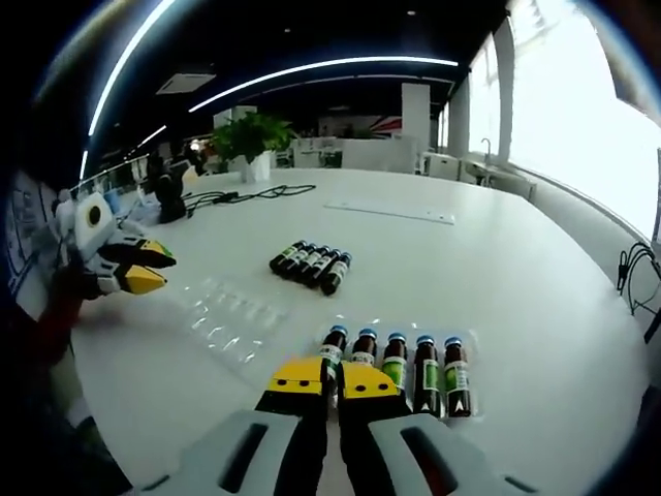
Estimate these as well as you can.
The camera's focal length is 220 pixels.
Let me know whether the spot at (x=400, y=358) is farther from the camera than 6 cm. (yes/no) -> yes
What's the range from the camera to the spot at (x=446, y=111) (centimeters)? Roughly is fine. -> 432 cm
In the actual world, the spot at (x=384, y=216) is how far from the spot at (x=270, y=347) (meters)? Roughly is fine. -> 0.35 m
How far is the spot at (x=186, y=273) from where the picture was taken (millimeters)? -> 279 mm
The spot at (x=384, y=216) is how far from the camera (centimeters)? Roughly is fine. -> 44 cm
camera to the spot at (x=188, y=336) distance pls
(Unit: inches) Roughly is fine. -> 7 in
